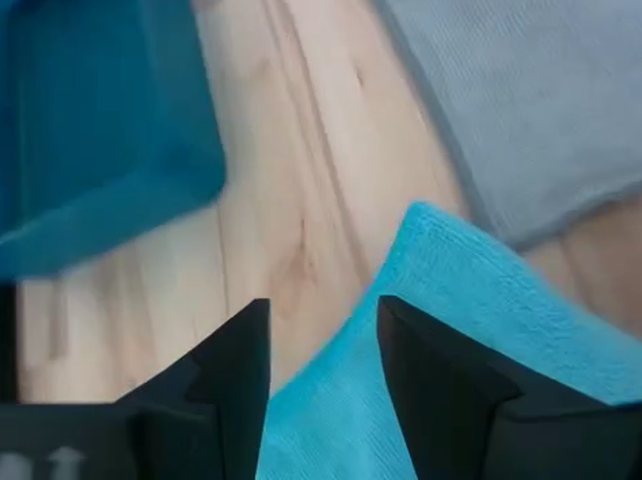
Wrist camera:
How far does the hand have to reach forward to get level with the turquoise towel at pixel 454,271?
1.8 inches in the pointing direction.
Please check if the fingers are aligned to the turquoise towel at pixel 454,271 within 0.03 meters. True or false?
false
